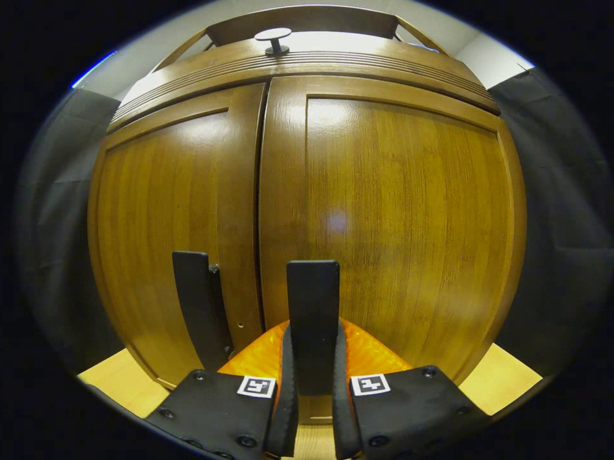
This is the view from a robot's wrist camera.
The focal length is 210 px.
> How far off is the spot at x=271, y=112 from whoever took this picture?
Around 0.152 m.
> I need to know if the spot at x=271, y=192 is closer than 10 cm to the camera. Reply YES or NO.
NO.
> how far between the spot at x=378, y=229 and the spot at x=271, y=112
It's about 0.147 m.
